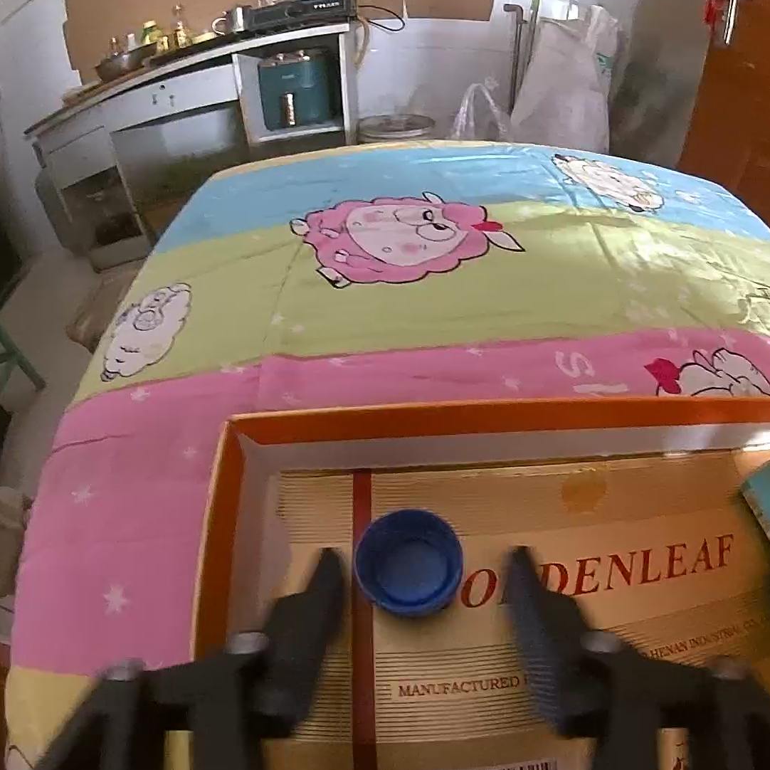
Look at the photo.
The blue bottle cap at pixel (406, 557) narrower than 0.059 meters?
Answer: yes
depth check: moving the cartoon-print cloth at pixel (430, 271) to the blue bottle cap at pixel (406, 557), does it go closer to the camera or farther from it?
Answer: closer
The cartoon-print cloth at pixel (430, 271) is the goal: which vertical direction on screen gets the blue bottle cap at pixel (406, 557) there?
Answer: up
